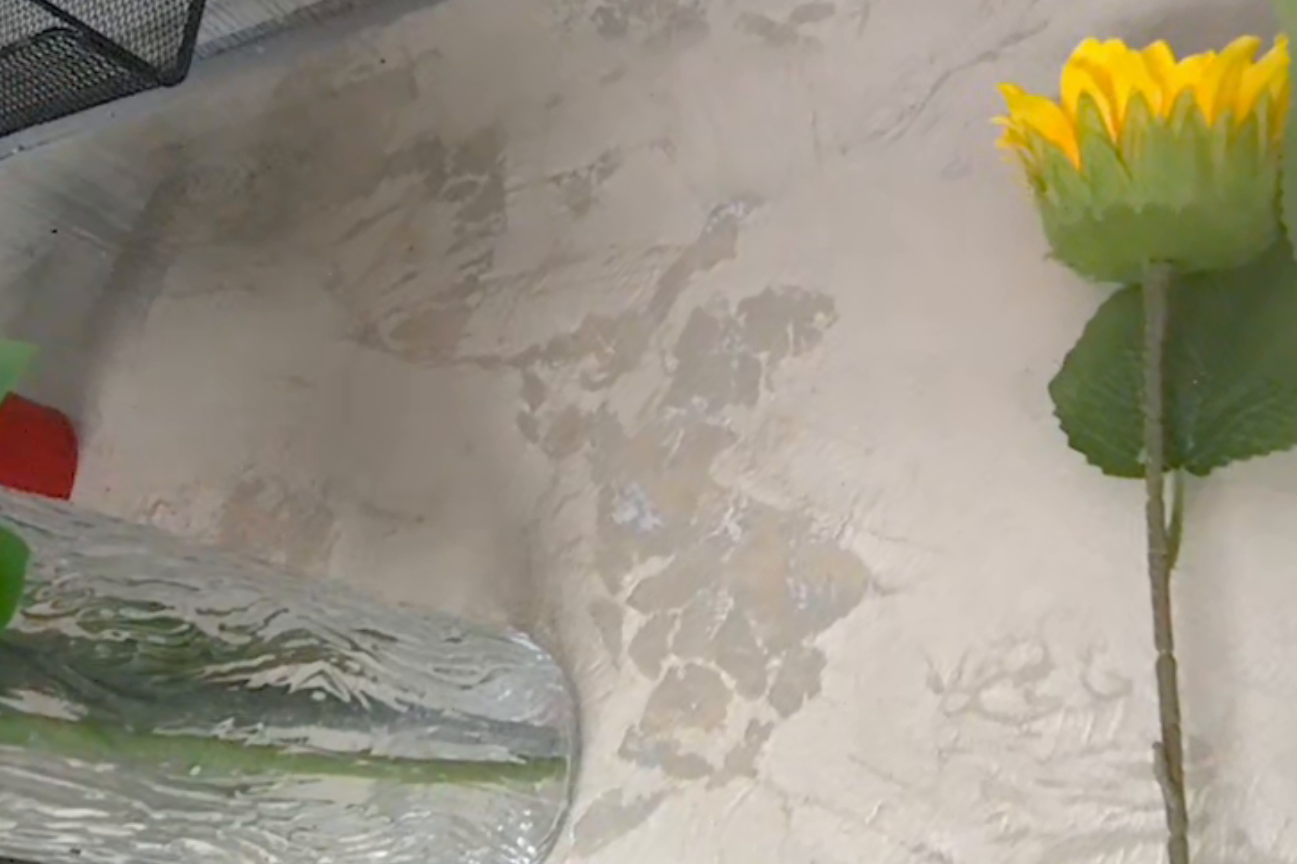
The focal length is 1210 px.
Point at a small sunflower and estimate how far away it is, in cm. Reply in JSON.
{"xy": [1152, 145], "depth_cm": 28.6}
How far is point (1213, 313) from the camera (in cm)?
30.9
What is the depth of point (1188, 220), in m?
0.30
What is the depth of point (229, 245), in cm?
57.5
